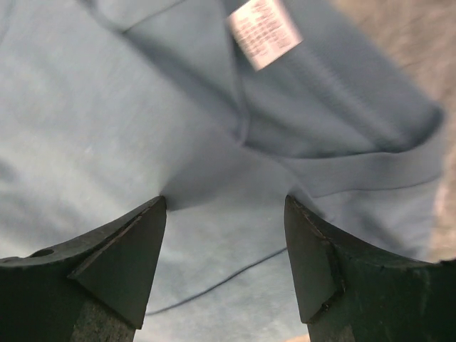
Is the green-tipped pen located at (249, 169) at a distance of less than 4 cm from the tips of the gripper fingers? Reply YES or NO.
I don't see any green-tipped pen in this image.

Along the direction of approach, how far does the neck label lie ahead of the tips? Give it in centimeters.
Around 4.4 cm forward.

